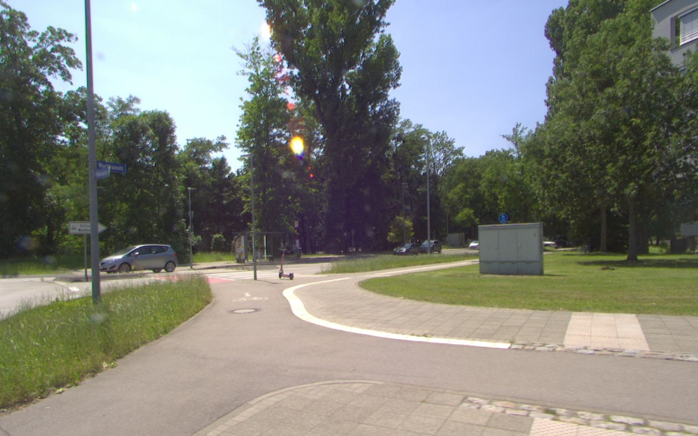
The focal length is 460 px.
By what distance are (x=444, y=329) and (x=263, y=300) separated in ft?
18.6

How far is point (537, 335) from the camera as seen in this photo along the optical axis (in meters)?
6.41

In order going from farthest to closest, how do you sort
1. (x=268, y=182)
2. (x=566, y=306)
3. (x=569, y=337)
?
(x=268, y=182)
(x=566, y=306)
(x=569, y=337)

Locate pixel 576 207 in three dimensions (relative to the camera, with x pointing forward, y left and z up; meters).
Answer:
(25.55, -12.24, 0.52)

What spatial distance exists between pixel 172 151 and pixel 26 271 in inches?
682

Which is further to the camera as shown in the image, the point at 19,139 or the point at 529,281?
the point at 19,139

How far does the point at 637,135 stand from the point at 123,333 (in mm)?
24160

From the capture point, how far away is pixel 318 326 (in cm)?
768

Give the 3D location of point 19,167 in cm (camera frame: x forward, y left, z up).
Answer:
(3452, 2523, 368)

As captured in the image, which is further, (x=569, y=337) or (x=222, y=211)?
(x=222, y=211)

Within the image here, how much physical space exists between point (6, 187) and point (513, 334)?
3706 centimetres

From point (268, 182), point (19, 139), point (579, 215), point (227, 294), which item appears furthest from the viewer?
point (268, 182)

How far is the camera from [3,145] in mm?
34110

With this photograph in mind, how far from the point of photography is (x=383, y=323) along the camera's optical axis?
7.72 meters

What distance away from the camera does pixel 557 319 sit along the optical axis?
7.49 m

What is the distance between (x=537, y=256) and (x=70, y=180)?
39730mm

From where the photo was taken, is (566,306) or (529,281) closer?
(566,306)

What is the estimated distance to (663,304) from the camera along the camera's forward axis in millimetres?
8419

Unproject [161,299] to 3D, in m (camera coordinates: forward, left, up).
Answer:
(8.78, 3.67, -1.53)

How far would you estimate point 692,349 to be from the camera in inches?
213

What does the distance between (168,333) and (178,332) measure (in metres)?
0.20

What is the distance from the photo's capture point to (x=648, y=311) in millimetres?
7832

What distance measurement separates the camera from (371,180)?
5941 cm
